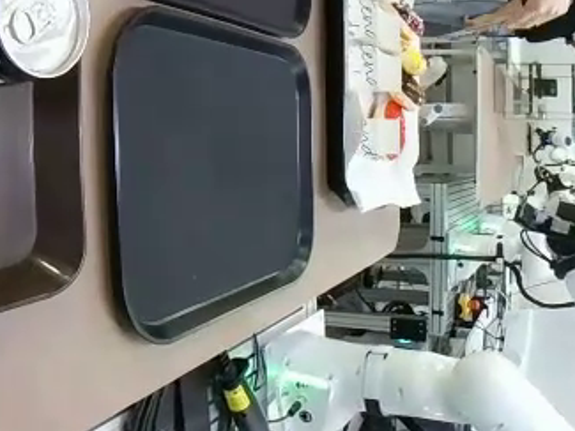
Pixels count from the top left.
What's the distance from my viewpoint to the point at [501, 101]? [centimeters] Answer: approximately 315 cm
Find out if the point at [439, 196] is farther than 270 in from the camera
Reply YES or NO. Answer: NO
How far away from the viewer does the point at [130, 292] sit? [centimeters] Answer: approximately 47 cm
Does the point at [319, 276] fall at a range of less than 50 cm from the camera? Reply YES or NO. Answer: NO
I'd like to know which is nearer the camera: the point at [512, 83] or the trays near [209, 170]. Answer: the trays near [209, 170]
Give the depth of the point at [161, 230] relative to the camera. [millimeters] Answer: approximately 507 mm
